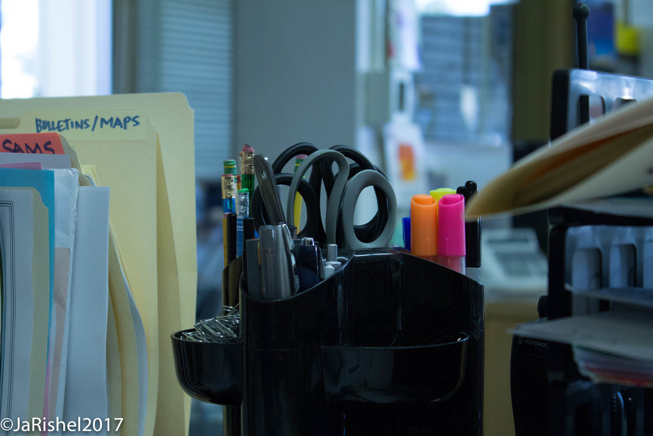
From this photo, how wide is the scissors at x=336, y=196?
9.0 centimetres.
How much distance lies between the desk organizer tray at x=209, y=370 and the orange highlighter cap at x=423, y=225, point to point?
16.7 centimetres.
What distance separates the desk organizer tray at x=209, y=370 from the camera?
49.3 centimetres.
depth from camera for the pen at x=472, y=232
52.4 centimetres.
